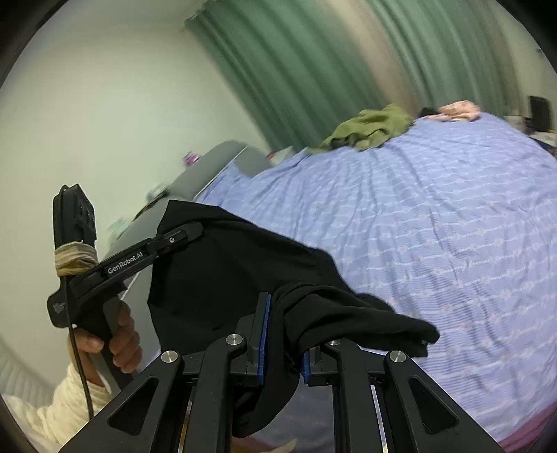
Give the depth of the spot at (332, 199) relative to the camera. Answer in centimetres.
88.6 centimetres
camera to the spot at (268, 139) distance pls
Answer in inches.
93.6 inches
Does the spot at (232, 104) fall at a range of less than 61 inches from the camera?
No
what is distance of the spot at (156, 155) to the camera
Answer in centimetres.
128.6 centimetres
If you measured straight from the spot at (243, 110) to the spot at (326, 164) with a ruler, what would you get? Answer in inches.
63.0 inches
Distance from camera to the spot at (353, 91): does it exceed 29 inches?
Yes
